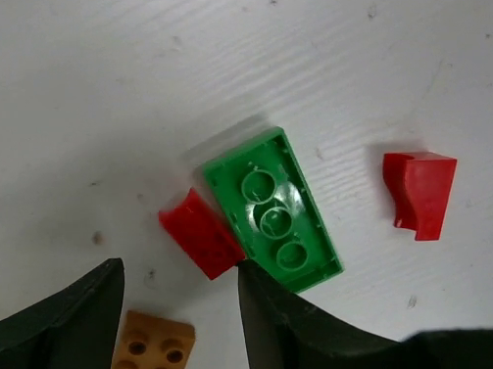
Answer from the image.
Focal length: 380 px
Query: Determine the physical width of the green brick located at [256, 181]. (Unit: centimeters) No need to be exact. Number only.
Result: 3
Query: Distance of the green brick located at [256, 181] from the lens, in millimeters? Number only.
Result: 141
